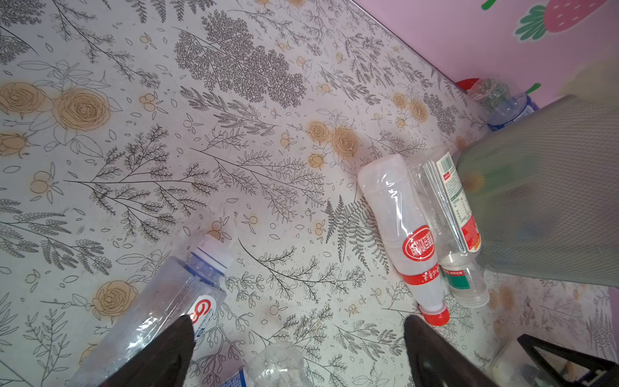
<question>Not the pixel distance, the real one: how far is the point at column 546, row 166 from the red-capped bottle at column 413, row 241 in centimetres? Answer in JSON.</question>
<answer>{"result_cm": 17.7}</answer>
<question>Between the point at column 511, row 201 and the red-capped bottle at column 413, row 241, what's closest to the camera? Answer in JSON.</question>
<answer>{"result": "red-capped bottle at column 413, row 241"}</answer>
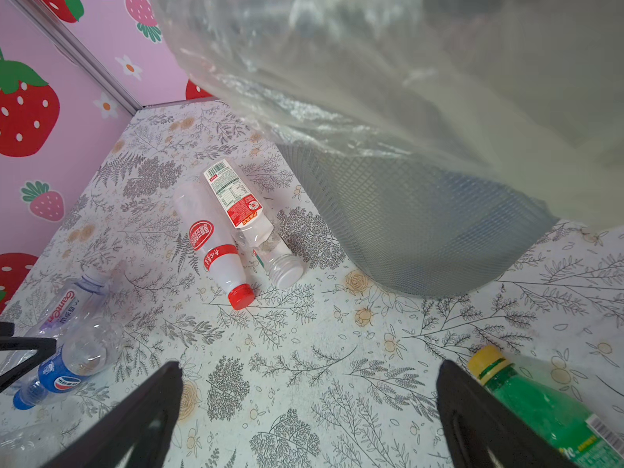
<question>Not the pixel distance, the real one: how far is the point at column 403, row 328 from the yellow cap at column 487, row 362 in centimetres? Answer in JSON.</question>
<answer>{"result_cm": 7.7}</answer>
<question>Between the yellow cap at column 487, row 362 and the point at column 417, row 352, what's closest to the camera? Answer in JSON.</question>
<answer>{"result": "yellow cap at column 487, row 362"}</answer>
